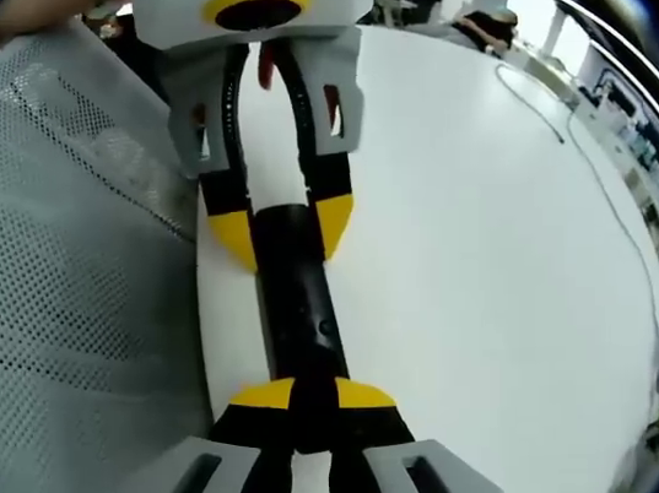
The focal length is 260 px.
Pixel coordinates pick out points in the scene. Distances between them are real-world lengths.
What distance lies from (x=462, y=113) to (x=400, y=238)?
0.257 m

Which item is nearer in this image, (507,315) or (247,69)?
(507,315)

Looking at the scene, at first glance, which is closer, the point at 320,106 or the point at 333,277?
the point at 320,106

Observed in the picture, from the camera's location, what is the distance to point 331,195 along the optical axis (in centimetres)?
14.3

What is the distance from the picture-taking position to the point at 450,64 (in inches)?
16.26

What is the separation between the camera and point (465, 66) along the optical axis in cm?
42.7

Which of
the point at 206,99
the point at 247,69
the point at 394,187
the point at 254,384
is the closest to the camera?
the point at 206,99

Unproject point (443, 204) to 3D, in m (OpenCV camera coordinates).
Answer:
(0.107, -0.039, 0.224)

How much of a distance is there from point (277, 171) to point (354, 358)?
16.6cm

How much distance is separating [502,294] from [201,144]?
248 mm

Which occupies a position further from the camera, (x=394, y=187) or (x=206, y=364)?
(x=394, y=187)

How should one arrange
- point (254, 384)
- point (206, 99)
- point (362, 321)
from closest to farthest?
point (206, 99), point (254, 384), point (362, 321)

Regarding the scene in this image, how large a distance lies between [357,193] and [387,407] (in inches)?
6.82

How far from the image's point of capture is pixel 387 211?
0.213 m

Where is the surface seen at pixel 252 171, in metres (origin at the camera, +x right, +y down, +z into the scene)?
(-0.069, -0.068, 0.219)

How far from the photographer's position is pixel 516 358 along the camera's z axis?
165 millimetres

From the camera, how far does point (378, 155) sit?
0.243 metres

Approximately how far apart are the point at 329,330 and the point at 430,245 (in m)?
0.109

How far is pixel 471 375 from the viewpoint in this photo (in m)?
0.158

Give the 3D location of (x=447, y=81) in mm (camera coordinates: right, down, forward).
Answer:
(214, -292, 359)

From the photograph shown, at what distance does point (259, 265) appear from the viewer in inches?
6.85

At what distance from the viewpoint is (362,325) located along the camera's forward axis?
0.170m

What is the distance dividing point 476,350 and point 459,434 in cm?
6.8
